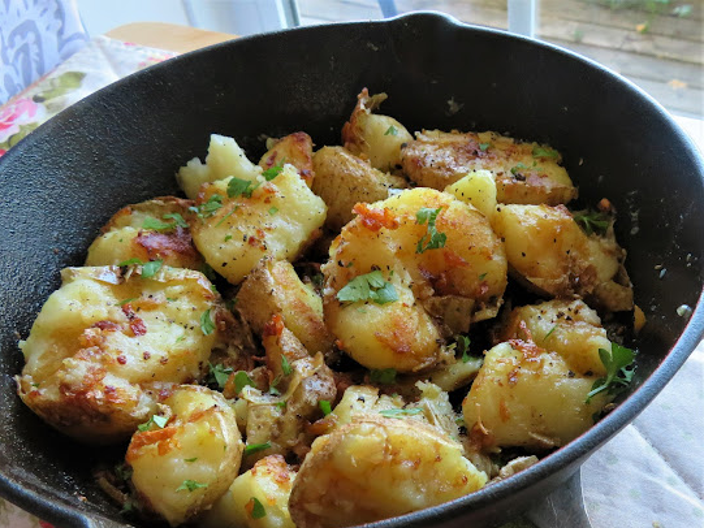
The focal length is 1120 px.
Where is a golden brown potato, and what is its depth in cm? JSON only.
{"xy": [378, 474], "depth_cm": 33.1}
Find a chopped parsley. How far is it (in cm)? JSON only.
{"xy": [368, 290], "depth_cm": 39.9}
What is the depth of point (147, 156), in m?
0.49
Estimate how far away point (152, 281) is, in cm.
42.8
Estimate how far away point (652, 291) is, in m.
0.41
